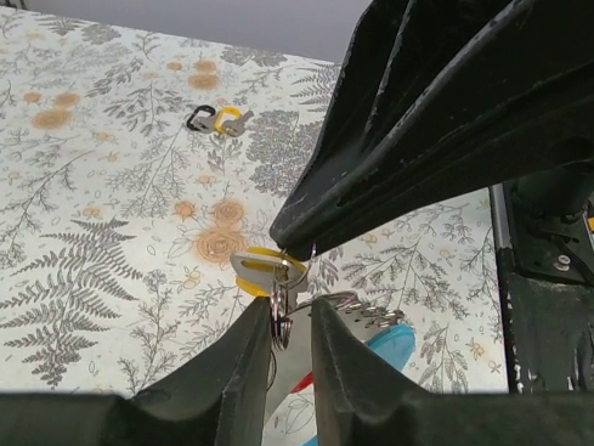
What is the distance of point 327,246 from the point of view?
133 mm

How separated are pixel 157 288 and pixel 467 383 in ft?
0.78

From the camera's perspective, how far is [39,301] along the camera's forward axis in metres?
0.34

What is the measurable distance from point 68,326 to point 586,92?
33.7 centimetres

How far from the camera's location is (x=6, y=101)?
529 mm

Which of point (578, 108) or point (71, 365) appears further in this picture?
point (71, 365)

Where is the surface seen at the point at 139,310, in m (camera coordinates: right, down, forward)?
(-0.116, 0.064, 0.345)

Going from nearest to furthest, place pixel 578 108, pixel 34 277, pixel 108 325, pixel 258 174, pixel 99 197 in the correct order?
pixel 578 108
pixel 108 325
pixel 34 277
pixel 99 197
pixel 258 174

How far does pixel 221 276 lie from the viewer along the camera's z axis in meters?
0.37

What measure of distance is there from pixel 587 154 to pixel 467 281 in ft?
0.99

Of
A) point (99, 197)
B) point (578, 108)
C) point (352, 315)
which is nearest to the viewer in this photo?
point (578, 108)

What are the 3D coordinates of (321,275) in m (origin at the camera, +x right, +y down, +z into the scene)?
(0.020, 0.043, 0.382)

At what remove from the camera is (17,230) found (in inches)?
15.43

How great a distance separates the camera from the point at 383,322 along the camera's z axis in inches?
7.32

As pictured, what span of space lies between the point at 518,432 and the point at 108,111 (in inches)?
22.15

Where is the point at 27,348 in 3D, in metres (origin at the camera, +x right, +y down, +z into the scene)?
(-0.183, 0.085, 0.316)

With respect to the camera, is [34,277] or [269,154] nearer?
[34,277]

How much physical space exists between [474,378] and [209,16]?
62.0 cm

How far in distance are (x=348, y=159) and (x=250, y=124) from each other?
41.8 centimetres

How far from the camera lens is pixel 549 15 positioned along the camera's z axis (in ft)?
0.28

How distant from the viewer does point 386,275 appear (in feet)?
1.27

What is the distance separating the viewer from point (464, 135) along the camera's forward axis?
0.11 metres
